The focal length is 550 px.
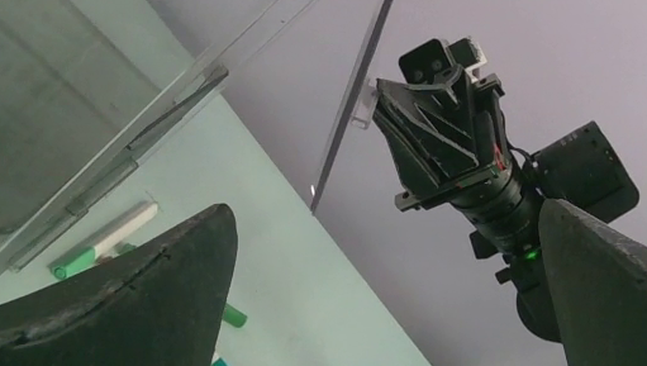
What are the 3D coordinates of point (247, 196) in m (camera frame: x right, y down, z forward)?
(-0.084, 0.015, 0.635)

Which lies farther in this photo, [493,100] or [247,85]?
[247,85]

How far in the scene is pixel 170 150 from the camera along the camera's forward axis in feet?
1.899

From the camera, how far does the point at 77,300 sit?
0.088 meters

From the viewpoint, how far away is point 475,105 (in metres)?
0.371

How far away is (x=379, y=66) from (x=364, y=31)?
0.169ft

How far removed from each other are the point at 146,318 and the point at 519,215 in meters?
0.332

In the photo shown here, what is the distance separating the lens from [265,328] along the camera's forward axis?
0.522 meters

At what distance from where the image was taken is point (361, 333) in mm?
641

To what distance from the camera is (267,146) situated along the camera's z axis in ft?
2.594

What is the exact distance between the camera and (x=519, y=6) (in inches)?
25.20

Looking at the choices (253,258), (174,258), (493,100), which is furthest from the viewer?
(253,258)

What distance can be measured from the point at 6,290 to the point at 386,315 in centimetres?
46.2

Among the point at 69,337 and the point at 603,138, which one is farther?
the point at 603,138

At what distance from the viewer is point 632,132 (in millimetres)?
626

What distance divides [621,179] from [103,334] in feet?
1.219

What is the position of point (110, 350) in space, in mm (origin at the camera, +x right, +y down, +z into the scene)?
(-32, 25, 89)

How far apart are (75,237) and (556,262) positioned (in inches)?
14.80

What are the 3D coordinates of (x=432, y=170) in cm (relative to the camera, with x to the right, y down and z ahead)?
(6.7, -0.8, 32.8)

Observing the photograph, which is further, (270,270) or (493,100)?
(270,270)

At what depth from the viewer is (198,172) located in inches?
23.33

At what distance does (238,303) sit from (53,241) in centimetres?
17.3

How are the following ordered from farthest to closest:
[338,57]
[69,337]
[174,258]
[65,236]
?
[338,57] > [65,236] > [174,258] > [69,337]
